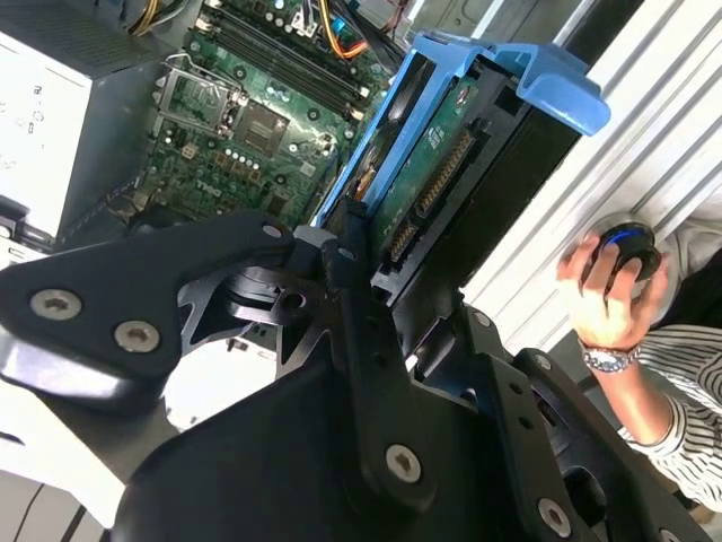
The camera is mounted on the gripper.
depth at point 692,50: 40.7 cm
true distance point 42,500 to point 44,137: 137.7 cm
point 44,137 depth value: 29.6 cm
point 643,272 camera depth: 47.2 cm
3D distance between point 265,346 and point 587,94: 32.4 cm
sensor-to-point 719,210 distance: 73.3 cm
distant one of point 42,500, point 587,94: point 42,500
